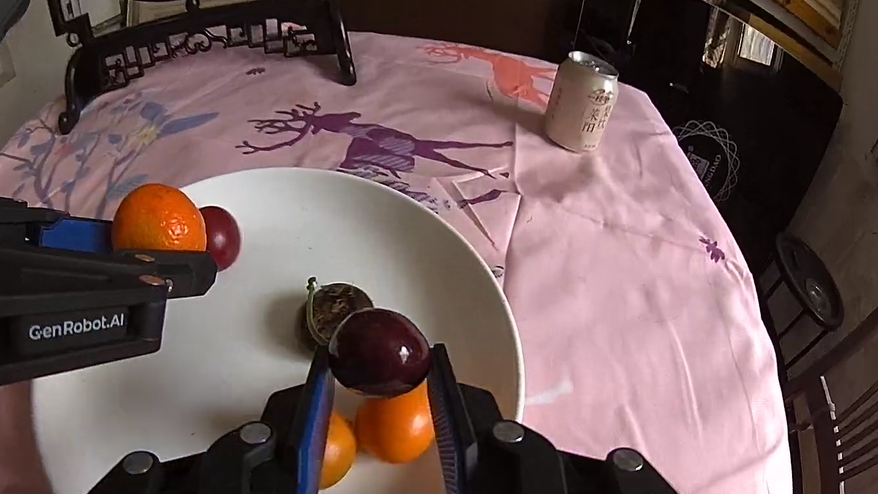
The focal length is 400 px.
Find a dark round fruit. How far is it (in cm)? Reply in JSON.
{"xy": [379, 352], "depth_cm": 10.2}
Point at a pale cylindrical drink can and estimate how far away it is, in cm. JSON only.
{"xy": [581, 102], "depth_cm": 32.1}
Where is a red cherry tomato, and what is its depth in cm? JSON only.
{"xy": [223, 232], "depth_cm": 21.7}
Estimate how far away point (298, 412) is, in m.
0.087
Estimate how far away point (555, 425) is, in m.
0.183
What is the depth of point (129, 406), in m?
0.172
